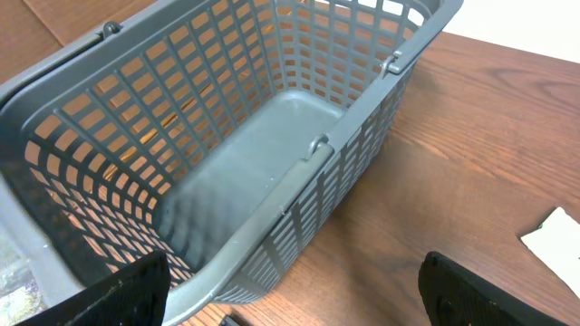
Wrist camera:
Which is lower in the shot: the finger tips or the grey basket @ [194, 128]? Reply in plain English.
The finger tips are lower in the shot.
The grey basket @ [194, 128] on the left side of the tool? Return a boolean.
True
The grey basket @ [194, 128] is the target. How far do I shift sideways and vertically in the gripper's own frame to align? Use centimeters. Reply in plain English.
Move 14.9 cm to the left and 7.8 cm down.
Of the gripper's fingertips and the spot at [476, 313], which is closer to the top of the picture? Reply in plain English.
The gripper's fingertips are closer to the top edge than the spot at [476, 313].
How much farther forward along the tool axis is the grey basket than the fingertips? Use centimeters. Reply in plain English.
Roughly 35.6 cm ahead of the tips.
